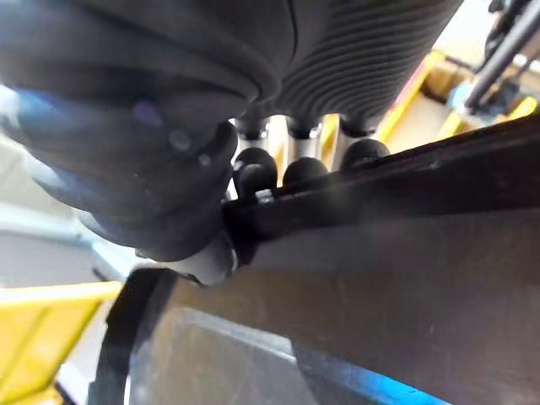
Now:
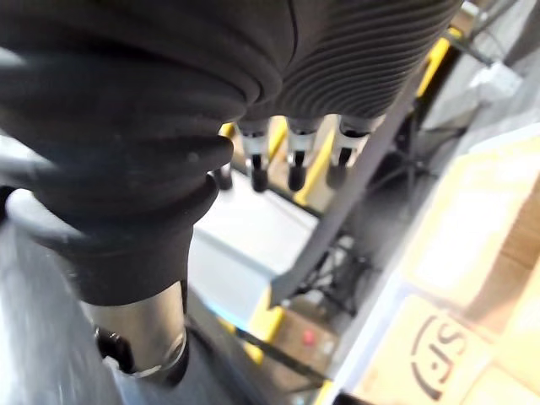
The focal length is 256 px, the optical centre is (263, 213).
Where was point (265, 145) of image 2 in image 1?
moved
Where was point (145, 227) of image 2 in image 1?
on the gripper
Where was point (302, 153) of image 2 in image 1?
moved
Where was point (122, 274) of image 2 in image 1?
on the gripper
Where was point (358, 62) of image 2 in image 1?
on the gripper
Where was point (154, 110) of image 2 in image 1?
on the gripper
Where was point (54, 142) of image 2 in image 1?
on the gripper
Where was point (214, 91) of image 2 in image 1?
on the gripper
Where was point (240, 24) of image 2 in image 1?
on the gripper
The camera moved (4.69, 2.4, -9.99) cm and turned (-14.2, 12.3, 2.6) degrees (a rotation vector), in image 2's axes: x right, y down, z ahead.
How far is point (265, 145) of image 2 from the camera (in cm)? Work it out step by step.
Same point in image 1: it moved, so can't triangulate
Depth ≈ 12.6 cm
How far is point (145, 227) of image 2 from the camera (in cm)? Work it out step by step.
Same point in image 1: it moves with the camera, so can't triangulate
Depth ≈ 6.6 cm
